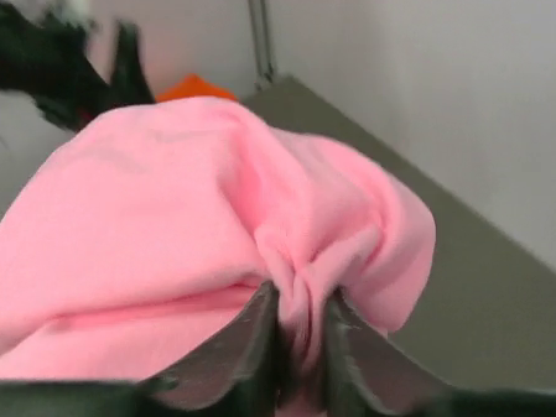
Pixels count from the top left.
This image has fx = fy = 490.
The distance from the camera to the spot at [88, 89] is 16.0 in.
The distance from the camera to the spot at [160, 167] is 6.7 in.
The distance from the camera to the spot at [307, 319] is 4.8 in.
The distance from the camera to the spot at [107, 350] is 5.4 in.
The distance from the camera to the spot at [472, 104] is 23.3 in.
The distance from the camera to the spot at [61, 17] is 15.9 in.
